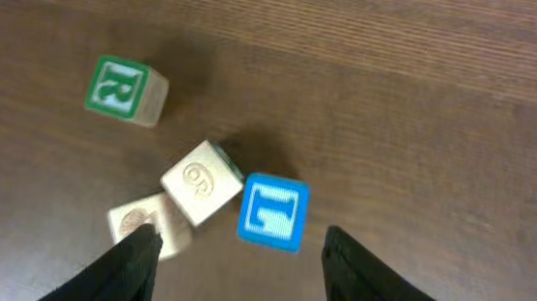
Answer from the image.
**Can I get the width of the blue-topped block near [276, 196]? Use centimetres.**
2.9

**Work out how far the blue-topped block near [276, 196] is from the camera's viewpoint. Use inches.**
5.8

